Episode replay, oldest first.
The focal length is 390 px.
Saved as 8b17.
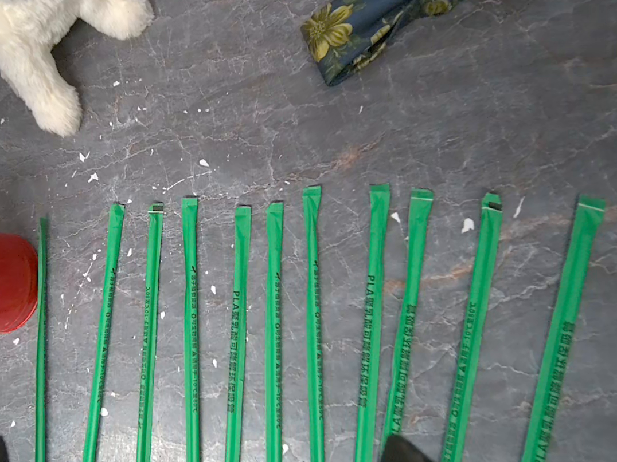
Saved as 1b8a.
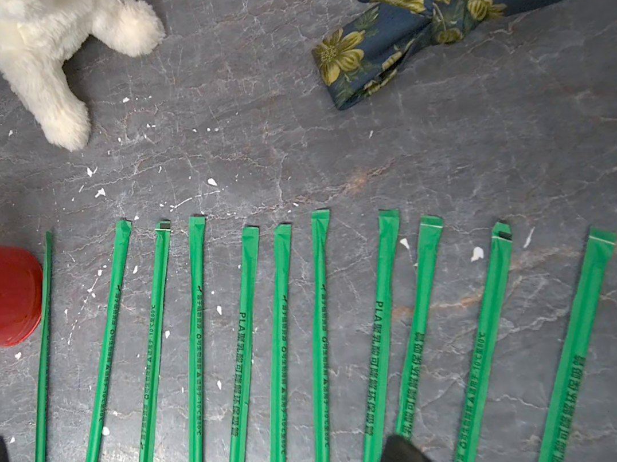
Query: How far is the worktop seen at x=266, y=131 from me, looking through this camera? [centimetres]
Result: 34.0
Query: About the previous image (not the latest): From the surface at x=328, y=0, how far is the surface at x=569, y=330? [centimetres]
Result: 28.9
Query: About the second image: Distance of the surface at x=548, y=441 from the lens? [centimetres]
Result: 30.4
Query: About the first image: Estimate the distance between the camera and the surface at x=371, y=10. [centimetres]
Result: 31.7
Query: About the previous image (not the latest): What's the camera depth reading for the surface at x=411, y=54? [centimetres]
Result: 34.2
